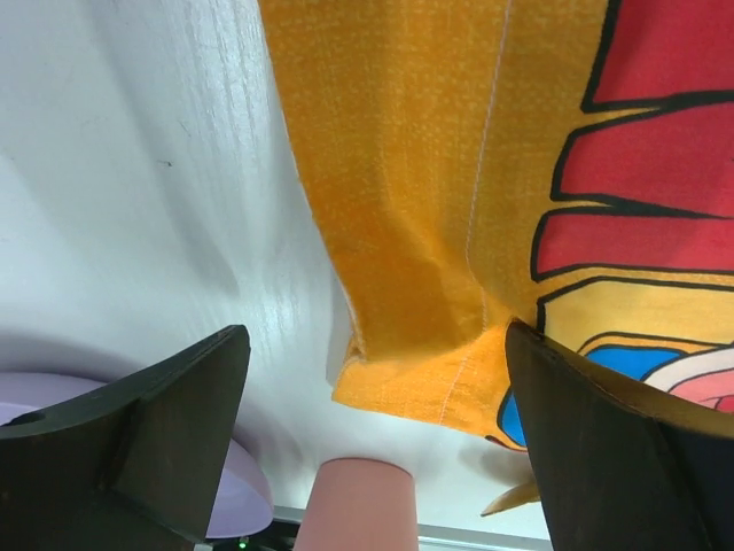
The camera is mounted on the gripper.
<question>Straight-line check: does the orange cloth at (x=431, y=109) lie within 3.1cm of the fingertips?
A. Yes B. No</question>
<answer>B. No</answer>
<question>In the camera image, which side of the hand is the round lilac plastic plate at (x=26, y=396) on: right or left?
A. right B. left</question>
<answer>B. left</answer>
<question>Starting from the orange cloth at (x=431, y=109), which way in the image do you go to reach the round lilac plastic plate at (x=26, y=396): up or down?
A. down B. up</question>
<answer>A. down</answer>
